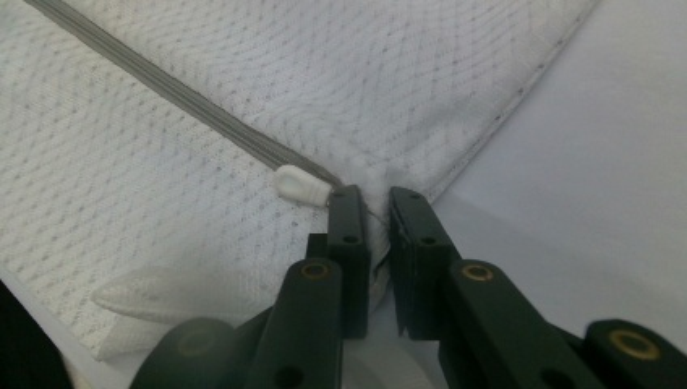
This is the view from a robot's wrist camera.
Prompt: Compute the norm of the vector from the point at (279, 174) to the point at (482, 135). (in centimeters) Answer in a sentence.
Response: Going straight from the point at (279, 174) to the point at (482, 135) covers 6.1 cm.

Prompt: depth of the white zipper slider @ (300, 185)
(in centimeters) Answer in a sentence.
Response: In camera coordinates, the white zipper slider @ (300, 185) has a depth of 10.0 cm.

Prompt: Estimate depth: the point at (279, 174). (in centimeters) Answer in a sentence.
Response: In camera coordinates, the point at (279, 174) has a depth of 10.2 cm.

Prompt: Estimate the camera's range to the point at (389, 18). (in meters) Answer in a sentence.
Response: The estimated depth of the point at (389, 18) from the camera is 0.141 m.

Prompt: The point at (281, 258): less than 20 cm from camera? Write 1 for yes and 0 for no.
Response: 1

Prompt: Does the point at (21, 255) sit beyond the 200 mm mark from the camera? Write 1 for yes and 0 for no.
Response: 0

